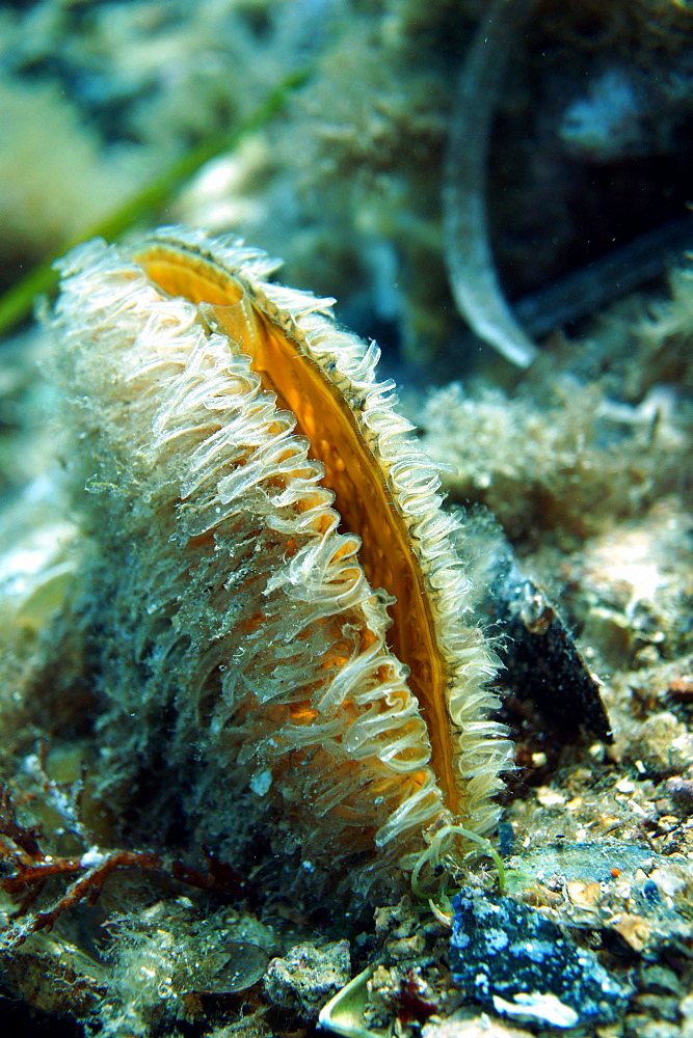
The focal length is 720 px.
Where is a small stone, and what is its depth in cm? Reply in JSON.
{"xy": [528, 964], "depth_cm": 10.7}
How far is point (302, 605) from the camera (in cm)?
12.1
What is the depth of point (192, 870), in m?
0.146
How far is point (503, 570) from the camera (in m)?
0.158
